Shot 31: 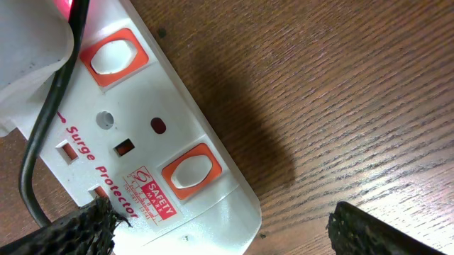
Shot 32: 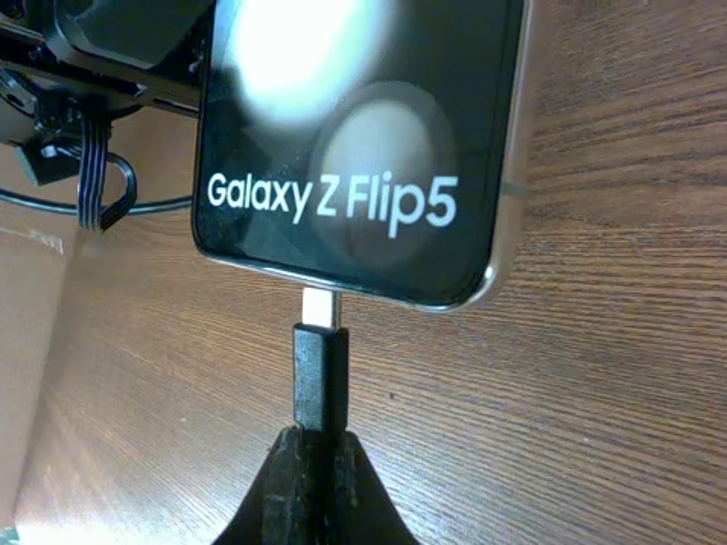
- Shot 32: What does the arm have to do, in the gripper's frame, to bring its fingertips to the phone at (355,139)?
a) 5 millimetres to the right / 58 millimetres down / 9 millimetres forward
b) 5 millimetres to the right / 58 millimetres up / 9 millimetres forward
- b)
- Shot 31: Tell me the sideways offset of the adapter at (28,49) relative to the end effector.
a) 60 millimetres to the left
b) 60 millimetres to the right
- a)
